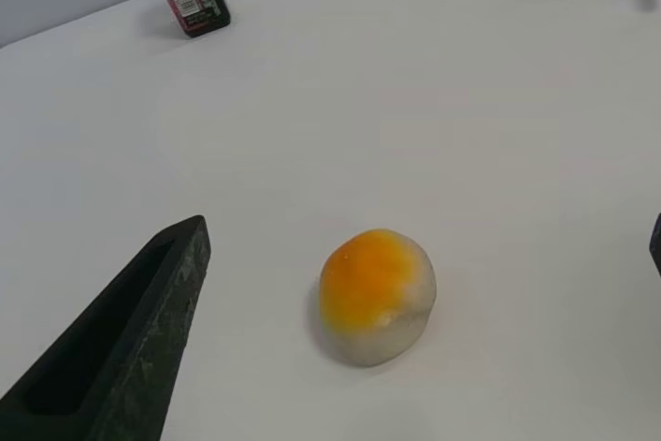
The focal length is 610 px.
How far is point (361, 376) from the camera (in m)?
0.29
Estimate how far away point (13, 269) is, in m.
0.39
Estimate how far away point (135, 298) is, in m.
0.10
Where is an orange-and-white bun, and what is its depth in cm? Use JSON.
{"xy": [377, 290], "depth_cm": 26.9}
